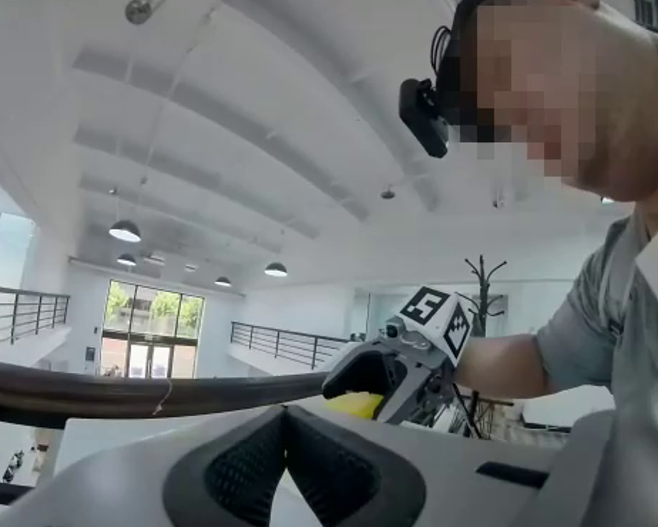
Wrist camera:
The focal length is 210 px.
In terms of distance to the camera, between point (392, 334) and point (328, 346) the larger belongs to point (328, 346).
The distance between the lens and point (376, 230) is 5.01 m.
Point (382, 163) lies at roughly 3.33 m from the camera.
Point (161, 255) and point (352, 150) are 5.28 m apart.
